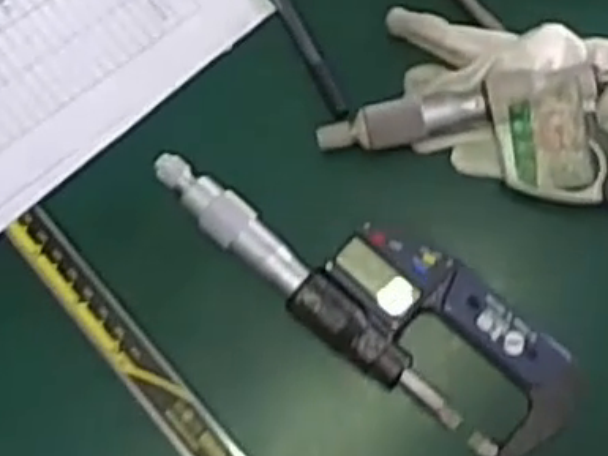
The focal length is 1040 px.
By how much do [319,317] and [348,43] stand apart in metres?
0.119

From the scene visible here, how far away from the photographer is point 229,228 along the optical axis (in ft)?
1.334

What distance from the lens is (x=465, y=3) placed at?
434mm

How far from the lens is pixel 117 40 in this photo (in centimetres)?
43.6

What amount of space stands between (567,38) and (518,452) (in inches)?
6.52

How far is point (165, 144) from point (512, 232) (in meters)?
0.170

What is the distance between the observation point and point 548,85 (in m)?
0.398

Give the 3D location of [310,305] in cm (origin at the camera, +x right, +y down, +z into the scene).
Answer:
(0.3, 2.9, 39.8)

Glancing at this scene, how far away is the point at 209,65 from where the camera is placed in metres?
0.438

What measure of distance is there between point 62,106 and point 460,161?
16.3 cm

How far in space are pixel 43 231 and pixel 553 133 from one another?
20.5 centimetres

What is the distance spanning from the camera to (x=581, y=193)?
39.8 cm

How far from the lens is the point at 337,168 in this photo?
432mm

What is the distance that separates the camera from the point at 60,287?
0.418 metres

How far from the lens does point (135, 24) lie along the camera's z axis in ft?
1.436

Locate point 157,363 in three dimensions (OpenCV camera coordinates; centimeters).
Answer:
(-5.5, 5.1, 41.1)

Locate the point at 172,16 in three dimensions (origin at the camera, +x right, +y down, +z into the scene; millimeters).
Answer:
(-54, -89, 438)
